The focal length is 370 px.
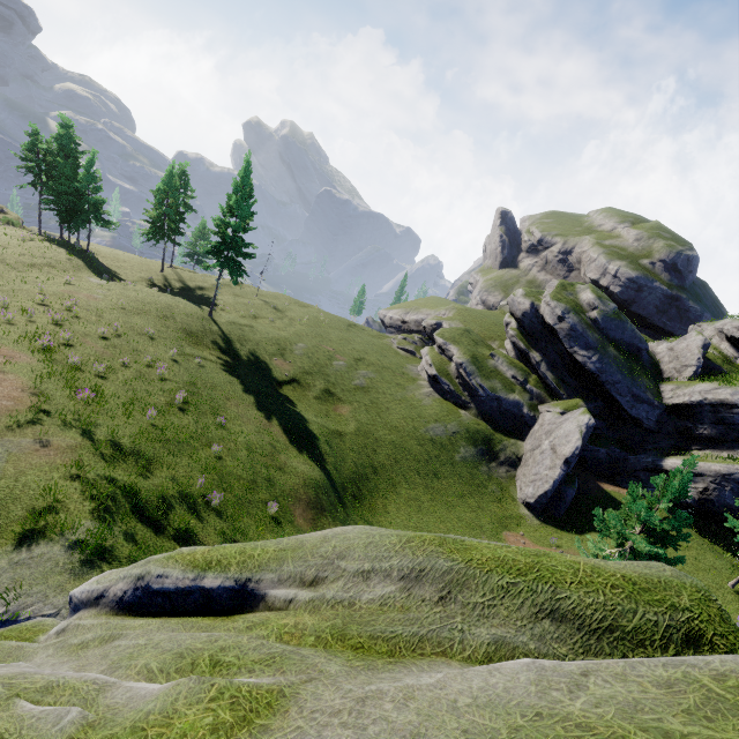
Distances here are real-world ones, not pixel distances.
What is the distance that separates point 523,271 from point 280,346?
164 feet

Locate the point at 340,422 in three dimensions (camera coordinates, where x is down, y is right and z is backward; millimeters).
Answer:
(4586, -2570, -32250)

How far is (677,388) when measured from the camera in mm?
31969

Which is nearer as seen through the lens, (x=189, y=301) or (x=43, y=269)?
(x=43, y=269)

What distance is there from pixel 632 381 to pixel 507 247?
45100 millimetres

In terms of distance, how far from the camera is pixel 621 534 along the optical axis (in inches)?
643

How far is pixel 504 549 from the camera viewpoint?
319 cm

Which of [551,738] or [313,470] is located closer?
[551,738]

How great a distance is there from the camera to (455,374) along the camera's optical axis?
40188 millimetres

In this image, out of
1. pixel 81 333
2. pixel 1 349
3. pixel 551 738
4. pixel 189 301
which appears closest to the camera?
pixel 551 738

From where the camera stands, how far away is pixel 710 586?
76.2 feet

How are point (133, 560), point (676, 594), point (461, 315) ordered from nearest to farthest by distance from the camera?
point (676, 594) → point (133, 560) → point (461, 315)

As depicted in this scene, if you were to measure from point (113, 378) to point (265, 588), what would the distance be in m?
21.2

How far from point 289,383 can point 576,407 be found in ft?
88.7

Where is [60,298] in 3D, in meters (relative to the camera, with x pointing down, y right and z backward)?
(-5.24, -22.78, -27.25)

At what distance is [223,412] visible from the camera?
80.2 ft

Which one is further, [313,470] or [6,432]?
[313,470]

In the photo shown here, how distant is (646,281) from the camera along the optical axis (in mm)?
51000

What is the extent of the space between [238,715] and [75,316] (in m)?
31.1

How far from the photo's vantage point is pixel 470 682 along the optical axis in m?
2.01

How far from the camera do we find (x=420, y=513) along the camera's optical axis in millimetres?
26859

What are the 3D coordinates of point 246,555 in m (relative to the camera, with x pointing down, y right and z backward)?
(1.99, -1.31, -3.95)

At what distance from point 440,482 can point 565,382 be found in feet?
58.1
